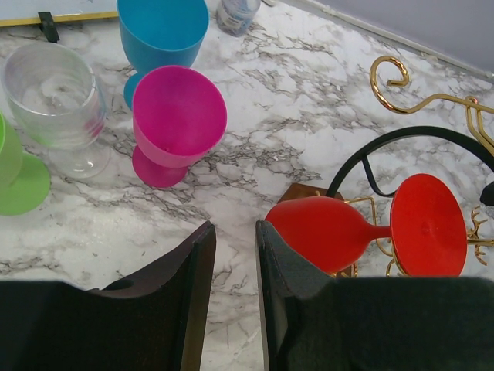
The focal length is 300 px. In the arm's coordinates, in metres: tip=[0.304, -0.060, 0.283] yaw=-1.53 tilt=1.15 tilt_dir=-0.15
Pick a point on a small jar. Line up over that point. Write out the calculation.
Small jar: pixel (235, 15)
Going straight down, the gripper lands at: (162, 249)
Gap right in the picture ≈ 0.081 m
Gap up in the picture ≈ 0.346 m
Picture right, in the arm's axes = (cos(yaw), sin(yaw)) = (cos(-1.53), sin(-1.53)) = (0.041, -0.999)
Picture up, in the arm's axes = (-sin(yaw), cos(yaw)) = (0.999, 0.041)
Move = gap right × picture right + gap up × picture up = 0.081 × (0.041, -0.999) + 0.346 × (0.999, 0.041) = (0.349, -0.067) m
Target = tip + move = (0.304, -0.060) + (0.349, -0.067) = (0.653, -0.127) m
Distance to move = √(0.349² + (-0.067)²) = 0.355 m
Lined up before moving (within 0.02 m)? 0.355 ≥ 0.02, so no
